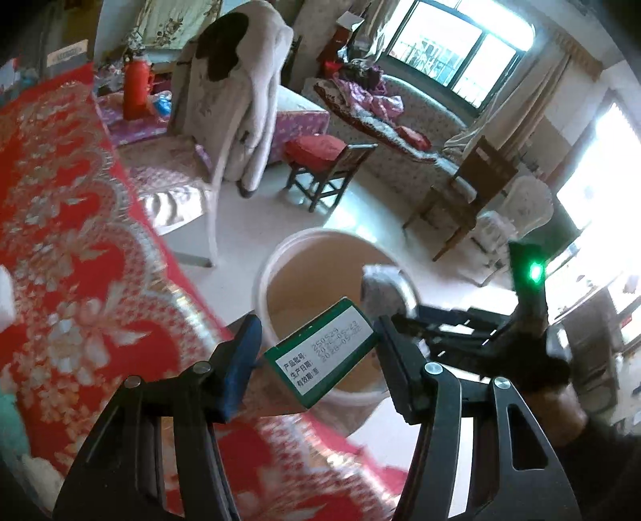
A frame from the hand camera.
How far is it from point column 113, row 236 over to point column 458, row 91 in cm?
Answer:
343.0
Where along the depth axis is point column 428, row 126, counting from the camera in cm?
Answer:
212.9
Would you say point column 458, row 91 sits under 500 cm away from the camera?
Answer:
yes
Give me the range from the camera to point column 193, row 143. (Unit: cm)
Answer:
78.5
